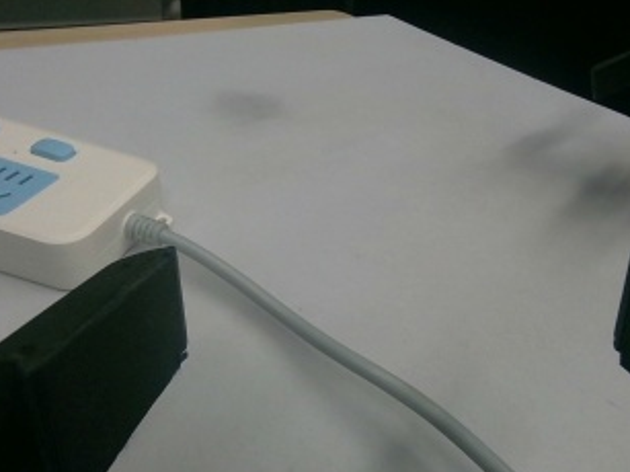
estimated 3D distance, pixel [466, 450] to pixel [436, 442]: 0.021 meters.
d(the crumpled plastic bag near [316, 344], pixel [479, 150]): No crumpled plastic bag in this image.
